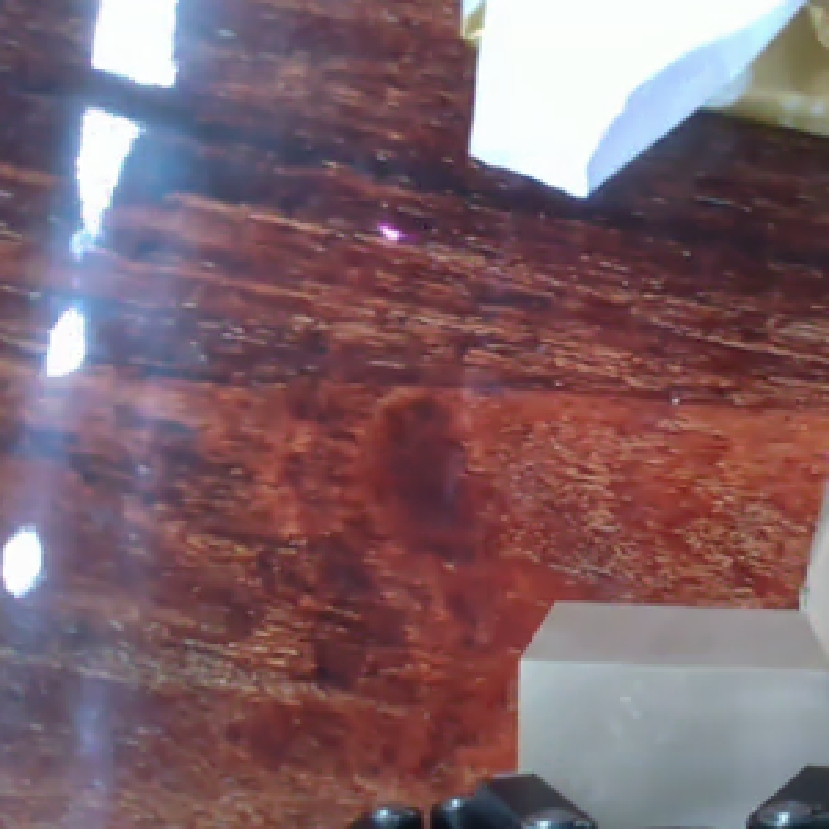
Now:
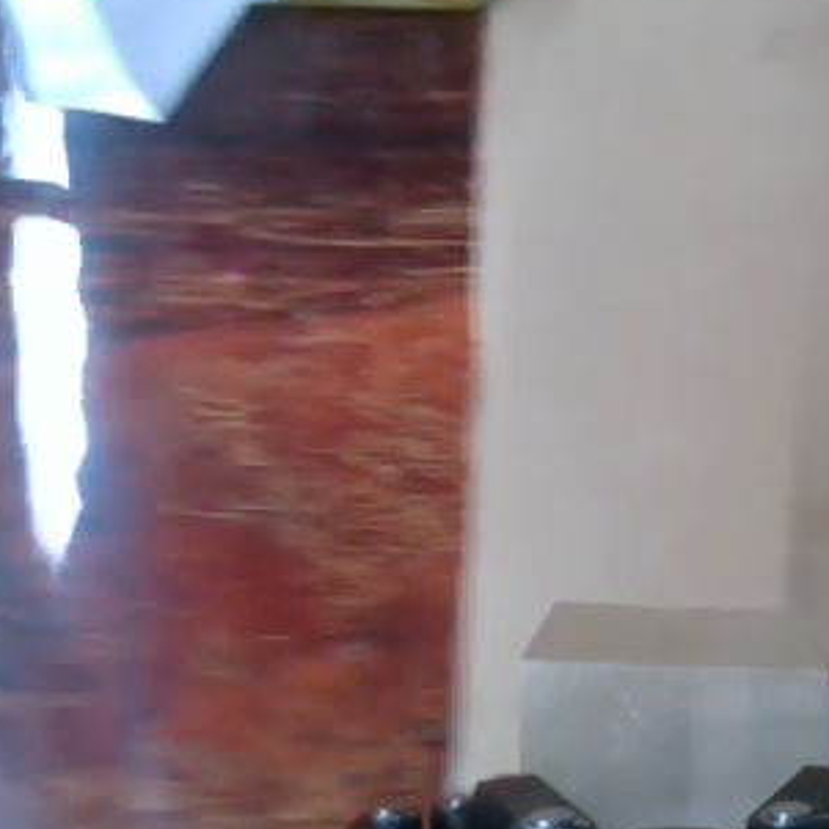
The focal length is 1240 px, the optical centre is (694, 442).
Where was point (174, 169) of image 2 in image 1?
[585, 243]
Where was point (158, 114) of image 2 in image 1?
[586, 190]
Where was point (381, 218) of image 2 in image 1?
[763, 325]
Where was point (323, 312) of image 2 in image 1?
[694, 401]
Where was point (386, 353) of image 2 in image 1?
[742, 451]
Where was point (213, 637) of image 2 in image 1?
hidden
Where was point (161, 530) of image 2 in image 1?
[504, 569]
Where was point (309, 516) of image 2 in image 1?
[641, 585]
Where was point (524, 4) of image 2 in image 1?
out of view
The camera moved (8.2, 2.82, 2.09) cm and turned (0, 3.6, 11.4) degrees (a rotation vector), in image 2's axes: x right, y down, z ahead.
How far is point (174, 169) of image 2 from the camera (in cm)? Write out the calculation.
Match in image 1: (585, 243)
Lens distortion: small
Without the rotation = (585, 243) rotated by (0, -3.6, -11.4) degrees = (469, 275)
Shift in x = 469 - 174 = 295 px
Pixels from centre = 469 - 694 = -225 px
Depth = (focal length * move right - pixels from centre * move ahead) / shift = (1240 * 8.2 - (-225) * 2.09) / 295 = (10168 - (-470.25)) / 295 = 10638.25 / 295 = 36.1 cm
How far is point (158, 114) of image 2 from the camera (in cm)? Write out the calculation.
Match in image 1: (586, 190)
Lens distortion: small
Without the rotation = (586, 190) rotated by (0, -3.6, -11.4) degrees = (459, 222)
Shift in x = 459 - 158 = 301 px
Pixels from centre = 459 - 694 = -235 px
Depth = (focal length * move right - pixels from centre * move ahead) / shift = (1240 * 8.2 - (-235) * 2.09) / 301 = (10168 - (-491.15)) / 301 = 10659.15 / 301 = 35.4 cm
